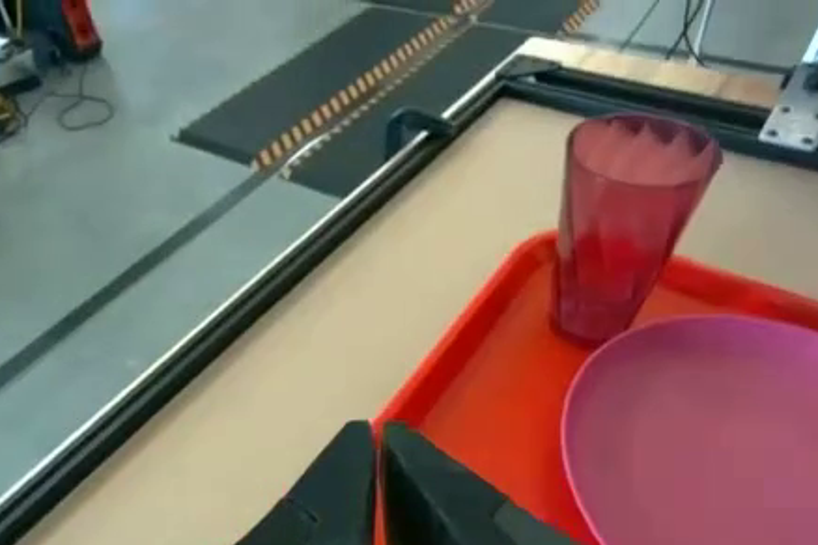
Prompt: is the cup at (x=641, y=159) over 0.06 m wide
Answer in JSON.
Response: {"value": true}

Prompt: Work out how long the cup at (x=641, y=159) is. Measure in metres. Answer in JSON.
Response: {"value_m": 0.159}

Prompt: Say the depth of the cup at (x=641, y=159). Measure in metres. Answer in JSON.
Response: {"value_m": 0.413}

